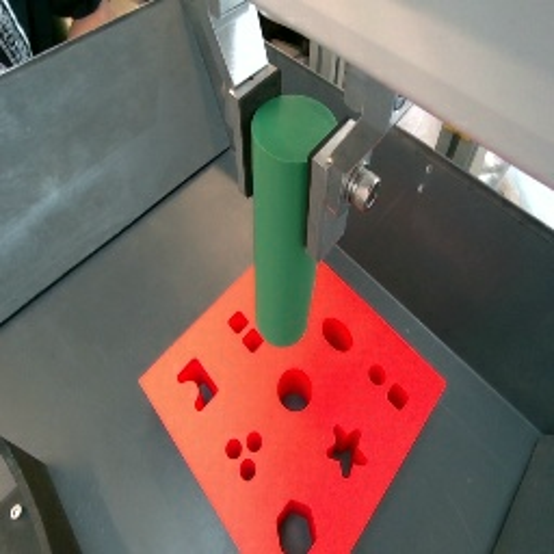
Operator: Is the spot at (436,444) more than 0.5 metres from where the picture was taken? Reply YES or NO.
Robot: NO.
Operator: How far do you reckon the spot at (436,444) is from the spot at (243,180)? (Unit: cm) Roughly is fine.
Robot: Around 34 centimetres.
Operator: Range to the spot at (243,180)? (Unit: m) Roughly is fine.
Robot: Around 0.15 metres.
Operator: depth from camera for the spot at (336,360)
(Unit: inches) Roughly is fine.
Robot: Around 14 inches.
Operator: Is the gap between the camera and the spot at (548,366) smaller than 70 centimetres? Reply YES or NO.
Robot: YES.
